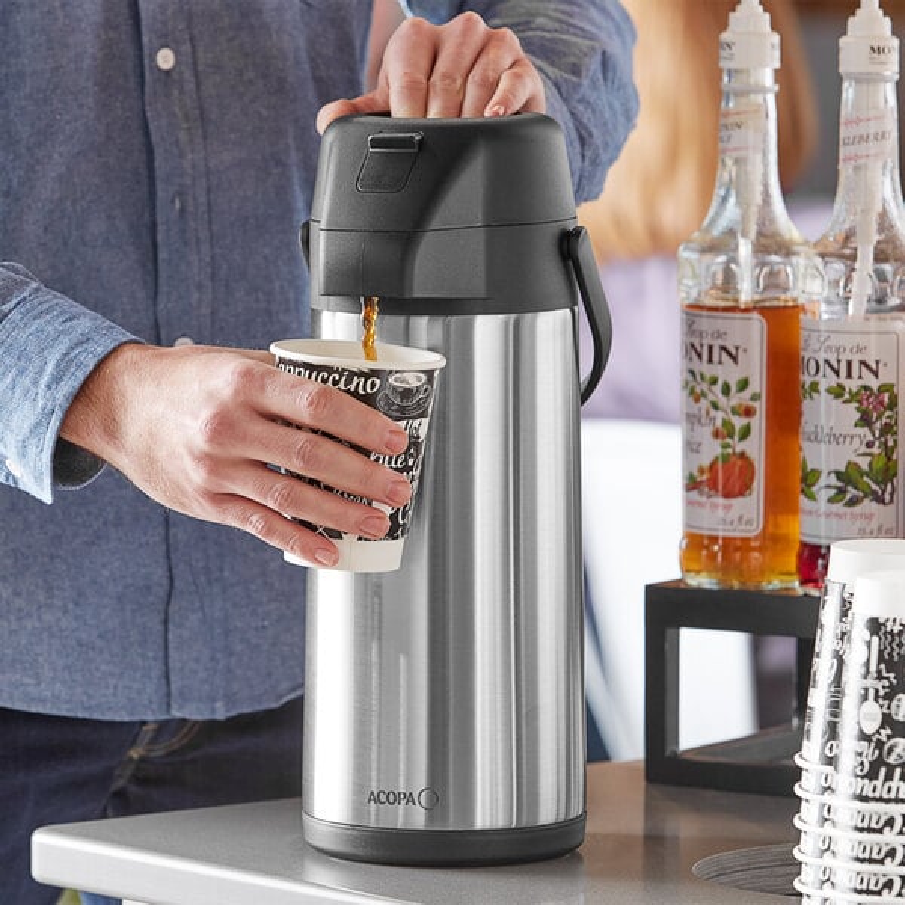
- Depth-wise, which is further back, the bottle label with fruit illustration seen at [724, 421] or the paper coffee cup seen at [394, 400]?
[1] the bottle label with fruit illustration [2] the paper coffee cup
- [1] the bottle label with fruit illustration
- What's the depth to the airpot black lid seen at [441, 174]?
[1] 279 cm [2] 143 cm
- [2] 143 cm
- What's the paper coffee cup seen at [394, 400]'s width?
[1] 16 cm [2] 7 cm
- [2] 7 cm
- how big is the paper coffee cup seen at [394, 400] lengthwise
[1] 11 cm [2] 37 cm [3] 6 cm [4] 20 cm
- [1] 11 cm
